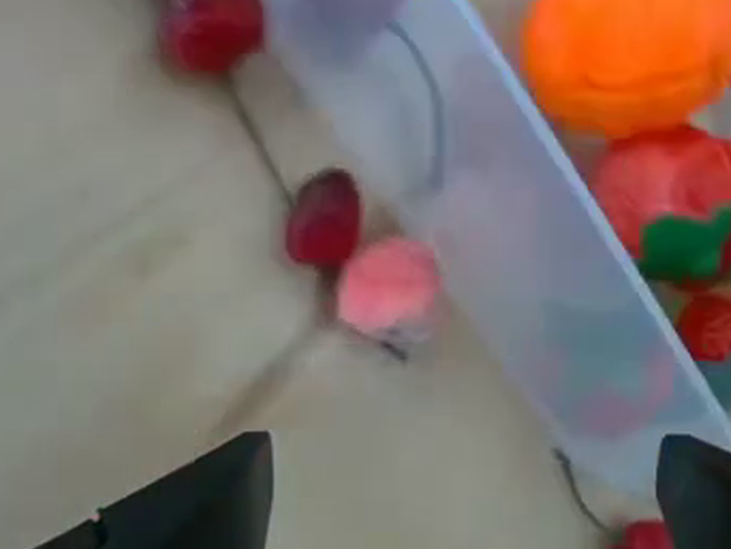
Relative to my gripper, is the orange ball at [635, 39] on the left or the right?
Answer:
Right
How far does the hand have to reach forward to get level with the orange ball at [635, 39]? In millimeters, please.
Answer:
74 mm
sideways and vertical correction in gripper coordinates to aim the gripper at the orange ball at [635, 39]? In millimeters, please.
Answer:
Right 42 mm, then up 67 mm
